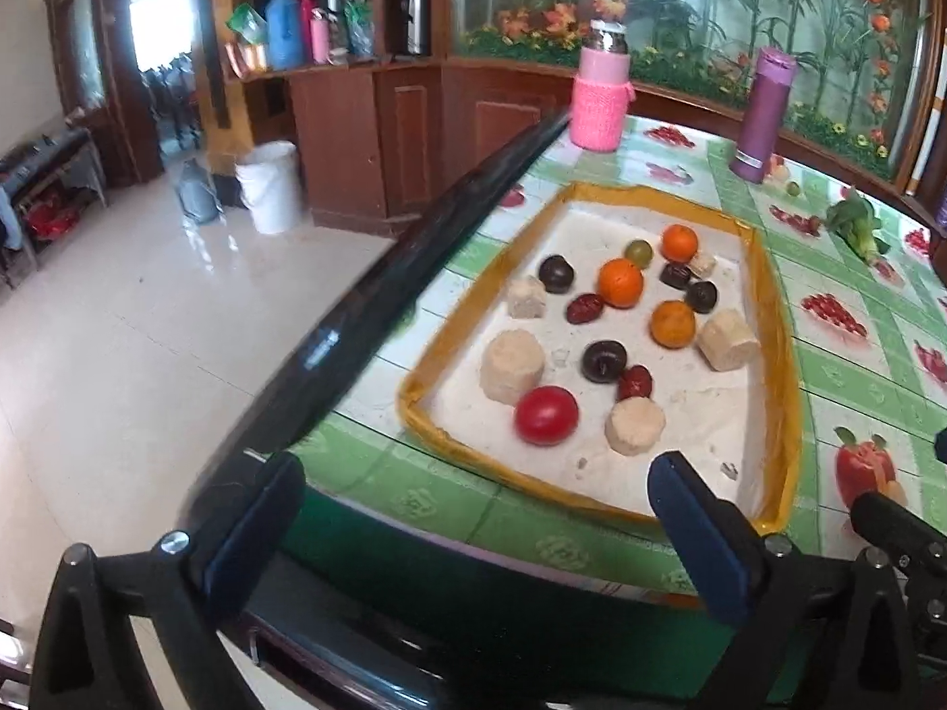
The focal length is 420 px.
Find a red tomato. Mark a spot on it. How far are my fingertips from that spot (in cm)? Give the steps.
Where the fingertips would meet: pixel (474, 442), depth ≈ 13.1 cm
Red tomato: pixel (546, 416), depth ≈ 18.9 cm
Forward = object depth − fingertip depth = 18.9 − 13.1 = 5.8 cm
Right of the fingertips ≈ 3.4 cm
Down from the fingertips ≈ 0.4 cm
Total distance = √(forward² + right² + down²) = √(5.8² + 3.4² + 0.4²) = 6.7 cm
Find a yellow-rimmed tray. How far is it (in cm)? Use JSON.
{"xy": [737, 422], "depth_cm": 20.9}
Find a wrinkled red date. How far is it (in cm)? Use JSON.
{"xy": [587, 306], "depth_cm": 26.4}
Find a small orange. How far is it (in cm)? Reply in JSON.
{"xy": [621, 282], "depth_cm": 26.6}
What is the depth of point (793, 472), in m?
0.135
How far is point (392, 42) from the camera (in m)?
1.254
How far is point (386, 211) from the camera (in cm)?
157.5
